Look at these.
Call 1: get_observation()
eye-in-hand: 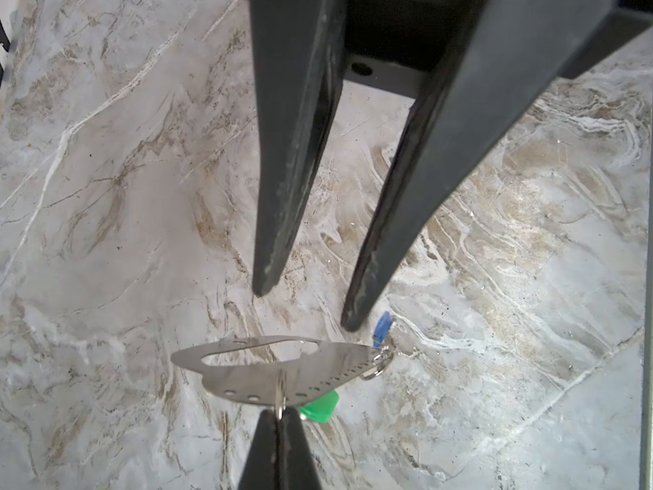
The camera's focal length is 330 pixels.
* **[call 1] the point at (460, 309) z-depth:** 31 cm
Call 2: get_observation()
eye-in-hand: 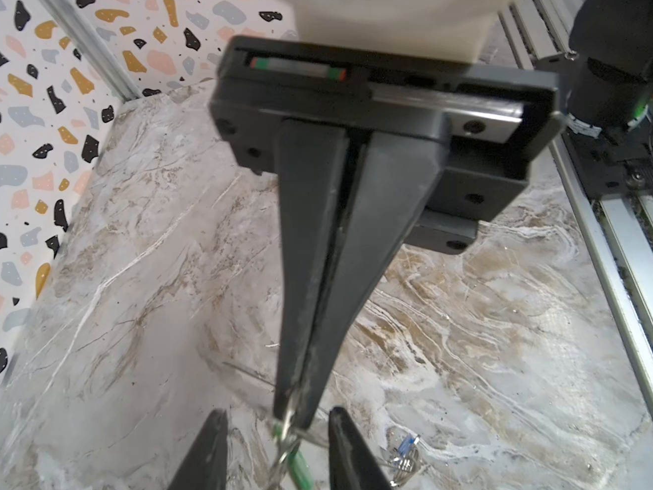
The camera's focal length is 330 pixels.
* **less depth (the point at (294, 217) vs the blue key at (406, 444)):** the point at (294, 217)
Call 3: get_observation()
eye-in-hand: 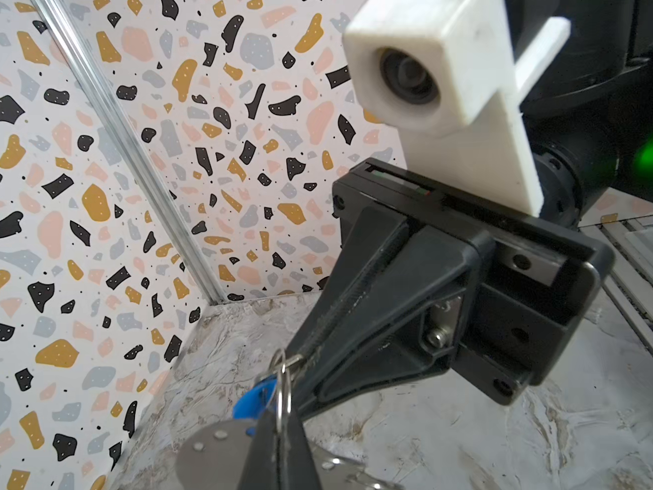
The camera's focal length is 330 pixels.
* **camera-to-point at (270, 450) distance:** 8 cm
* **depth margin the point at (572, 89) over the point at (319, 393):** 4 cm
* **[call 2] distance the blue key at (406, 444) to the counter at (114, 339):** 37 cm
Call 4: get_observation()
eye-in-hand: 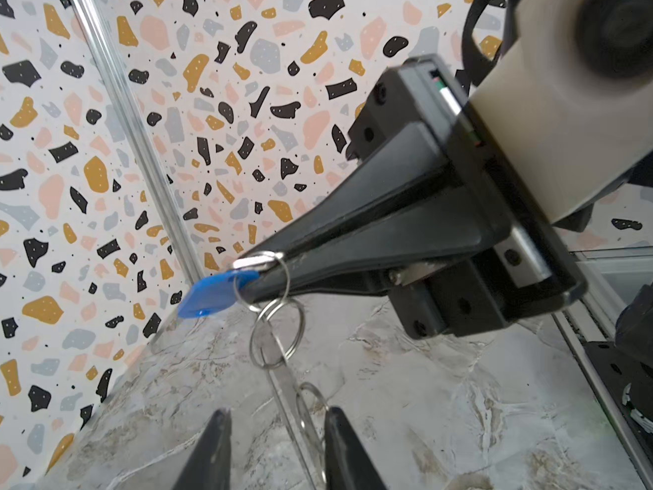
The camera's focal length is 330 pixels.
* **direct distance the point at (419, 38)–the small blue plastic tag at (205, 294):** 59 cm
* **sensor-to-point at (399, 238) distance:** 11 cm
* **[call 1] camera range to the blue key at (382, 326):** 31 cm
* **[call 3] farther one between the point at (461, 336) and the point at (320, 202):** the point at (320, 202)
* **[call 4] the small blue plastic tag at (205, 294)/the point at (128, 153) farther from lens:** the point at (128, 153)
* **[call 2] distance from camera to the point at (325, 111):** 9 cm
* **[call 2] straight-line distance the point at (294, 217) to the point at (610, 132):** 44 cm
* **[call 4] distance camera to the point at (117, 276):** 62 cm
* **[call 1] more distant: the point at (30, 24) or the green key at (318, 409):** the point at (30, 24)
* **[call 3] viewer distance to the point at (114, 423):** 54 cm
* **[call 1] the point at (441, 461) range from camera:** 30 cm
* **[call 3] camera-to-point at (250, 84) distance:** 57 cm
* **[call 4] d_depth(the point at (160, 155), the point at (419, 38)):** 15 cm
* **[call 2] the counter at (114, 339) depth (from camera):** 41 cm
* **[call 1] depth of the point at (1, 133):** 38 cm
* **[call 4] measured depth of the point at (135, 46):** 61 cm
